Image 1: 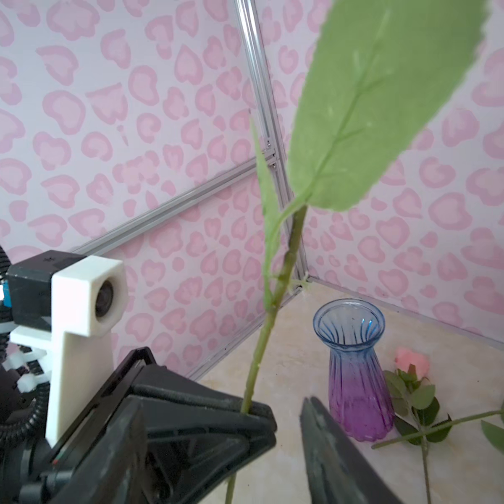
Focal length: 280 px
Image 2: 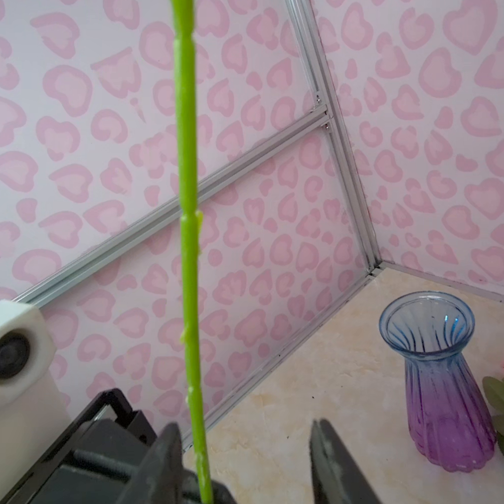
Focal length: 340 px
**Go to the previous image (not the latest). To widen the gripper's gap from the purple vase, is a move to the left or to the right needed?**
Left

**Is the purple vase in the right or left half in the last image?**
Right

